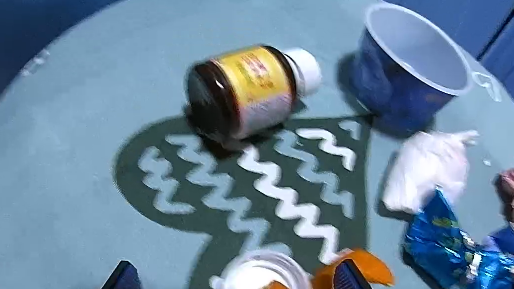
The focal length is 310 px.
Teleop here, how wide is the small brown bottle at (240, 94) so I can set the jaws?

From the image, the width of the small brown bottle at (240, 94) is estimated at 41 mm.

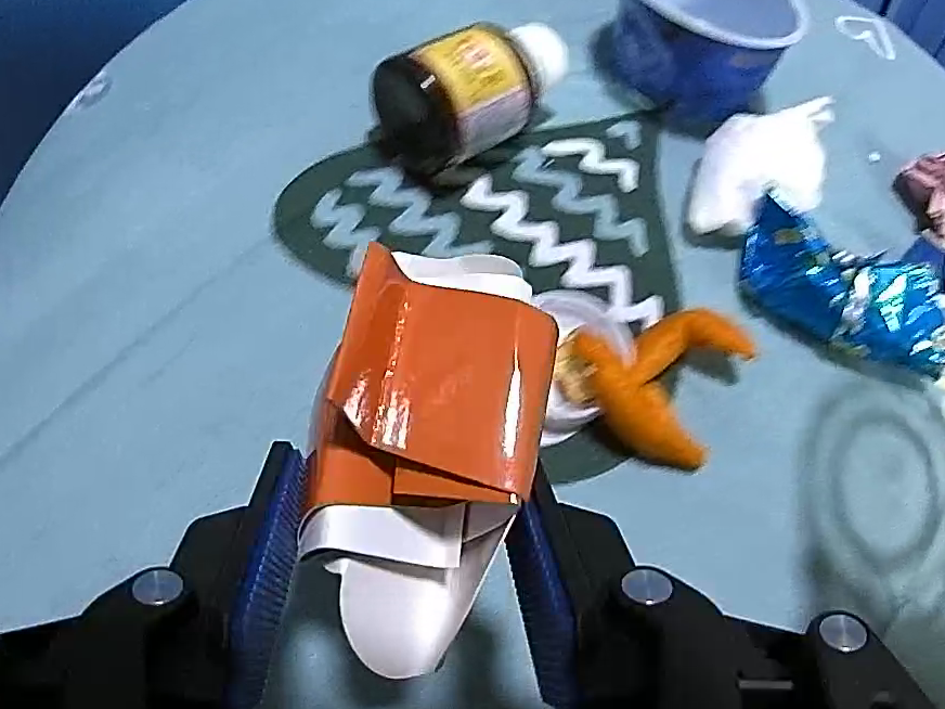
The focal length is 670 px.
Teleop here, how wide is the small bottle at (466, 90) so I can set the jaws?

From the image, the width of the small bottle at (466, 90) is estimated at 41 mm.

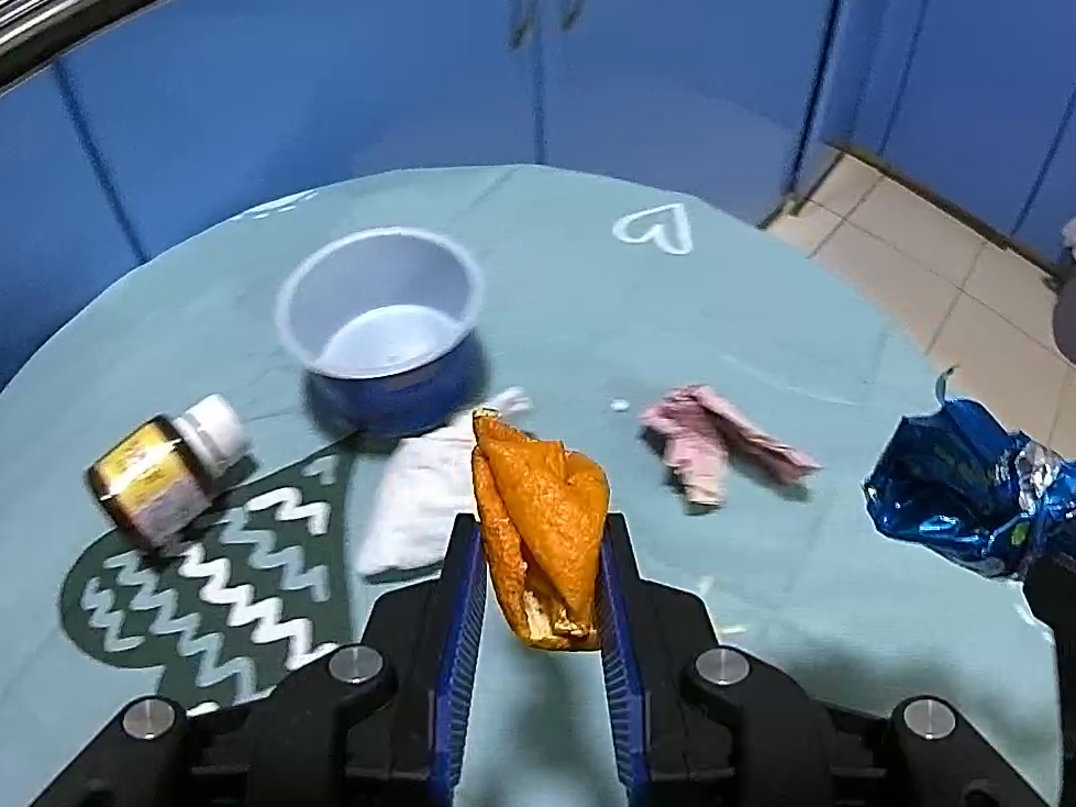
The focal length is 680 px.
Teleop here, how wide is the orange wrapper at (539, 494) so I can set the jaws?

From the image, the width of the orange wrapper at (539, 494) is estimated at 20 mm.

